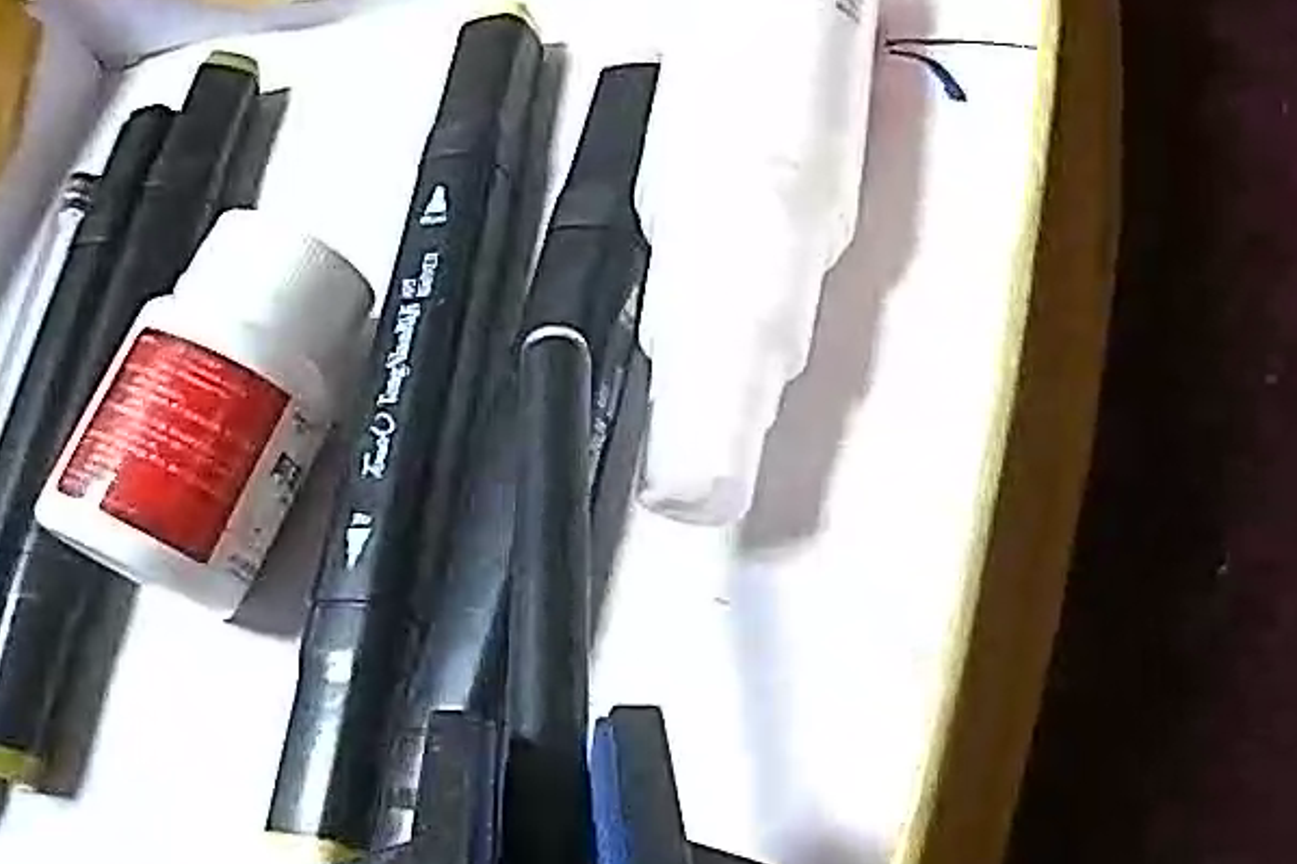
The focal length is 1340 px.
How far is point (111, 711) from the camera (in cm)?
20.0
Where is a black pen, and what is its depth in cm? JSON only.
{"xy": [544, 795], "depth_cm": 11.6}
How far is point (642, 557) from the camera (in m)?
0.169
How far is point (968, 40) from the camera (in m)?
0.181
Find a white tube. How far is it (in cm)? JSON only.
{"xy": [761, 167], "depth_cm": 16.2}
